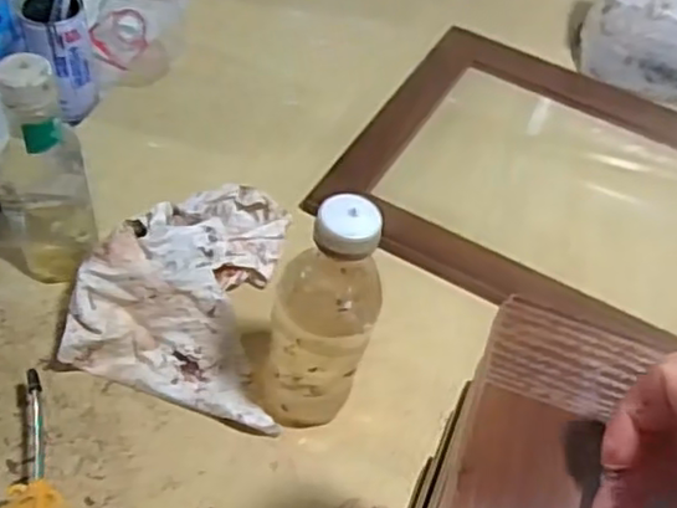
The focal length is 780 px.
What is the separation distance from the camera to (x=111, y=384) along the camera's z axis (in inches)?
24.03

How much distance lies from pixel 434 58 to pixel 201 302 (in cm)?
45.7

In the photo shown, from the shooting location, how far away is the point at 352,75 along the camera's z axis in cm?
89.8

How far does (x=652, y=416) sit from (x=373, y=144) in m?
0.60

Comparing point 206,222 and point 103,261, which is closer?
point 103,261

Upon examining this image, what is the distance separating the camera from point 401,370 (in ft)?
2.16

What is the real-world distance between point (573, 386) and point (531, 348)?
0.02 meters

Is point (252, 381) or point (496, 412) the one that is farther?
point (252, 381)

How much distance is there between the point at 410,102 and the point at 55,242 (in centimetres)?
42.4

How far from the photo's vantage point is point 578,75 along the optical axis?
939mm

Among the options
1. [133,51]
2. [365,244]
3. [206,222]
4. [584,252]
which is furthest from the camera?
[133,51]

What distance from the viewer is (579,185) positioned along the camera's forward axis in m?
0.84

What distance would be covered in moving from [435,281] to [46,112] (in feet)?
1.16

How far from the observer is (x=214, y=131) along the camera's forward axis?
82.4 centimetres

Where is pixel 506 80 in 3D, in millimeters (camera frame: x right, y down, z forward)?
(184, -191, 918)

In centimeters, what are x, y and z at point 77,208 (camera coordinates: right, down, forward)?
(-21.4, -3.8, 62.9)

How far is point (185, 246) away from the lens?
25.78 inches

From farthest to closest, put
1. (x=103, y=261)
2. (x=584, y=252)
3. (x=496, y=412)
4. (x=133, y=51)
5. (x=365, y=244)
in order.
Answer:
1. (x=133, y=51)
2. (x=584, y=252)
3. (x=103, y=261)
4. (x=365, y=244)
5. (x=496, y=412)

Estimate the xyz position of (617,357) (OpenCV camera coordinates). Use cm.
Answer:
(11.3, 4.3, 32.7)

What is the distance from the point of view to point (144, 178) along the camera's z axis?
2.470 feet

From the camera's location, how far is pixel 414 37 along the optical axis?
37.82 inches

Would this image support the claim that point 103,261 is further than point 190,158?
No

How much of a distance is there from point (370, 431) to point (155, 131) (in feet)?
1.29
